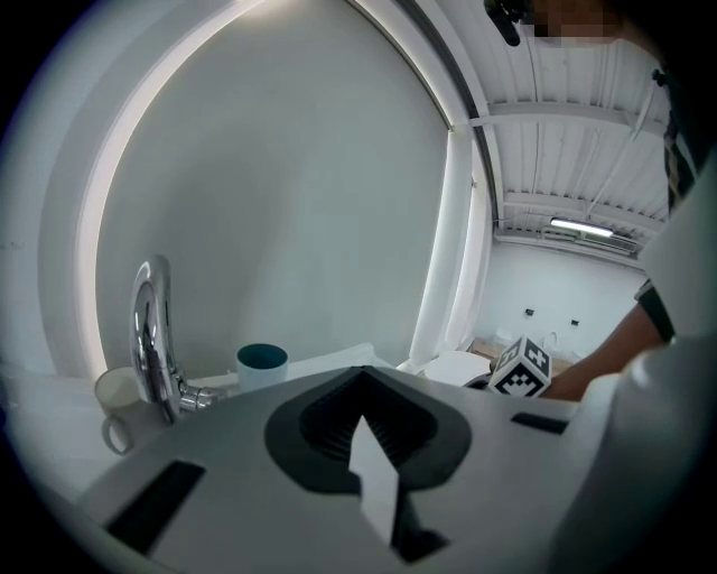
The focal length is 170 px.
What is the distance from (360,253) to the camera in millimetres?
611

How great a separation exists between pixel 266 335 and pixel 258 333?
0.078ft

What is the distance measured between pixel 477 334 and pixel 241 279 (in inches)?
160.05

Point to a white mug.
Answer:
(115, 400)

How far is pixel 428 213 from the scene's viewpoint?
38.21 inches

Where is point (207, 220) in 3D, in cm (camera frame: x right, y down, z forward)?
(-31.8, -14.1, 26.9)

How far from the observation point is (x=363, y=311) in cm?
69.2

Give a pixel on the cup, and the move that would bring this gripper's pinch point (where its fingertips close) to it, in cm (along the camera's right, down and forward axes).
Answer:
(261, 363), offset (-17.1, 7.4, 13.5)

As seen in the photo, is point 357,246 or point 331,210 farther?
point 357,246

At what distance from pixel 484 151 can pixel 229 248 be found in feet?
7.875

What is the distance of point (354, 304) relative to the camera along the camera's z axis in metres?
0.646

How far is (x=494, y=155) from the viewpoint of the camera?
4.073 ft

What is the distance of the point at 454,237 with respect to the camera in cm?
105.7

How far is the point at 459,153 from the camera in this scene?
1.029 m

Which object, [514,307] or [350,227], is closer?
[350,227]

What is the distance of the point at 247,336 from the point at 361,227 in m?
0.501

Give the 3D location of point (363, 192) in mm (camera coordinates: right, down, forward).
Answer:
(15, -345, 563)

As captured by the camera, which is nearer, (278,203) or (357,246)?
(278,203)

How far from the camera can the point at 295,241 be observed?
0.428 metres

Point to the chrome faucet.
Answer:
[152, 336]
